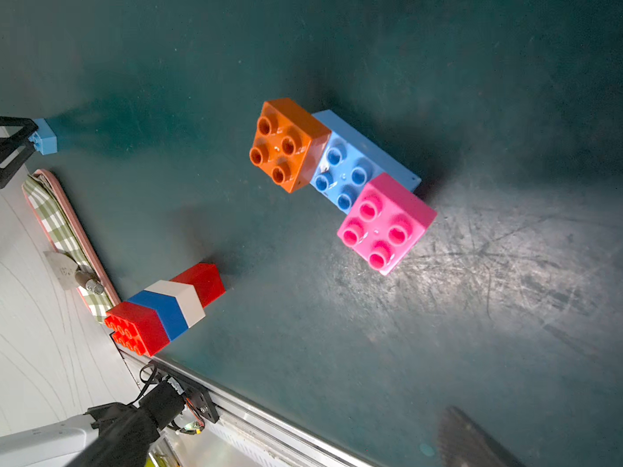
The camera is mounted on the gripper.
Question: Determine whether the orange square brick at pixel (292,137) is narrower than 2 in.
Answer: Yes

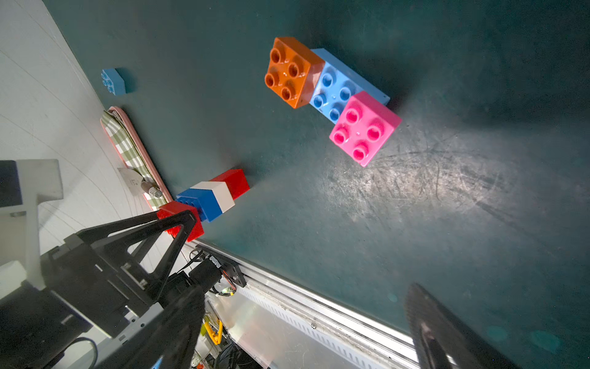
Question: Determine whether the orange brick at pixel (296,65) is narrower than 2 in.
Answer: Yes

